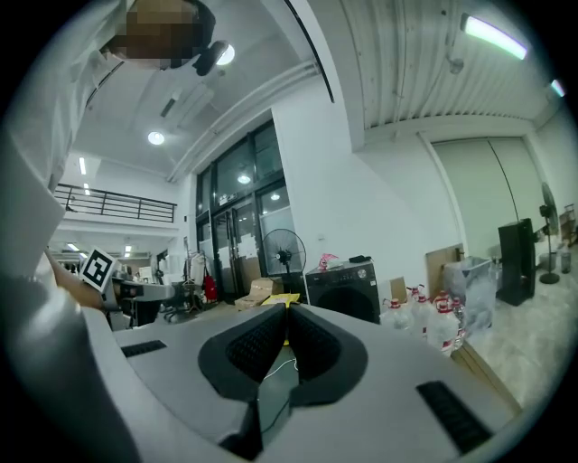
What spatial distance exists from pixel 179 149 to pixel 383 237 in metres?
6.049

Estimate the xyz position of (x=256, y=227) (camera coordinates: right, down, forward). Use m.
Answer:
(-0.733, -0.173, 2.839)

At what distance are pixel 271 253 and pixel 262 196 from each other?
1284 millimetres

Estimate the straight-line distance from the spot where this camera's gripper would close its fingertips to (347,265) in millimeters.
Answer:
1237

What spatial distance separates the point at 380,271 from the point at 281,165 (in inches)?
105.51

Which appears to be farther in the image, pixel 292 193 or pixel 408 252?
pixel 292 193

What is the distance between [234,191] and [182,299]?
3.095 m

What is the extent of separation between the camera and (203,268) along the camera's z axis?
3.094 meters

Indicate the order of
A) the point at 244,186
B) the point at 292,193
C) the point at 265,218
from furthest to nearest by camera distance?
1. the point at 244,186
2. the point at 265,218
3. the point at 292,193

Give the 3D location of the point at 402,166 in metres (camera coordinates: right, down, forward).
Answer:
(1.581, -0.974, 1.490)

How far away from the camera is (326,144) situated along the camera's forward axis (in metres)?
1.983

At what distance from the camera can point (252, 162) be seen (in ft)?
10.039

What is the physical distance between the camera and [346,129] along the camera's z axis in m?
1.744

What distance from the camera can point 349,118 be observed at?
3.917 feet

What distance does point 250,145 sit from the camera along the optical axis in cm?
315.0

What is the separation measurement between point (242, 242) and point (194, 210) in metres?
2.541

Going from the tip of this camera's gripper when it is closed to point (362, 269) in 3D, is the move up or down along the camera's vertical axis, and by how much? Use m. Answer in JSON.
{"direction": "down", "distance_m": 0.222}

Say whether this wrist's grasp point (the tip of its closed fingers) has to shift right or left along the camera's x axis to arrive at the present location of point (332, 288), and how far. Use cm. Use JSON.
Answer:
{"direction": "right", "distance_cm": 36.8}

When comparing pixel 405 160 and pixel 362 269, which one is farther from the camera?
pixel 405 160

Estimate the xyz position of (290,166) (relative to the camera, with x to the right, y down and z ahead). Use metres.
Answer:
(-0.004, -1.213, 2.255)

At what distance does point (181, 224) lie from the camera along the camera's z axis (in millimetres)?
4011

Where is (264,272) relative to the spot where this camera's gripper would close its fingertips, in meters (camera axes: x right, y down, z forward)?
(-0.530, 0.701, 2.590)

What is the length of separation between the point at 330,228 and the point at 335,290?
103.7cm

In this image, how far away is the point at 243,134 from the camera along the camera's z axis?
325.6cm

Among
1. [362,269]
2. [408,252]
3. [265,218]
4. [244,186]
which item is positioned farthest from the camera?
[244,186]

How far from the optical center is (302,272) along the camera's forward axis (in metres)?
2.100
